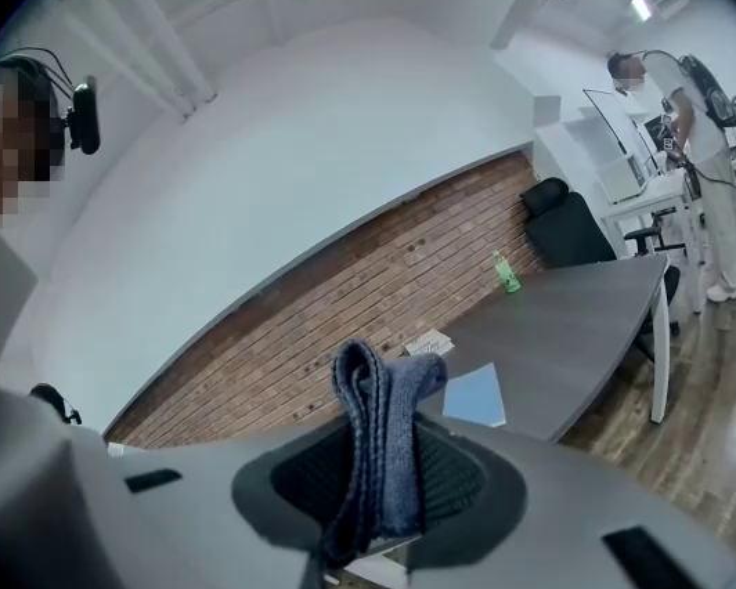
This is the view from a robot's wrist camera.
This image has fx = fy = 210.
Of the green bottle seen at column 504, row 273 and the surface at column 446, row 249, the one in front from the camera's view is the green bottle seen at column 504, row 273.
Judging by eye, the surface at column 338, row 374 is 4.0 inches from the camera.
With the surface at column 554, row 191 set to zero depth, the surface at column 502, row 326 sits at -10.2 inches.
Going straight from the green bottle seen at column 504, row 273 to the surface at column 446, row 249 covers 12.6 inches.
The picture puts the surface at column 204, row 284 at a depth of 33.7 inches.
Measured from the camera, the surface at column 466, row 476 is 2.1 inches away.
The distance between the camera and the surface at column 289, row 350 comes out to 39.5 inches.
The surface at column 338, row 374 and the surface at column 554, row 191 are 60.5 inches apart.
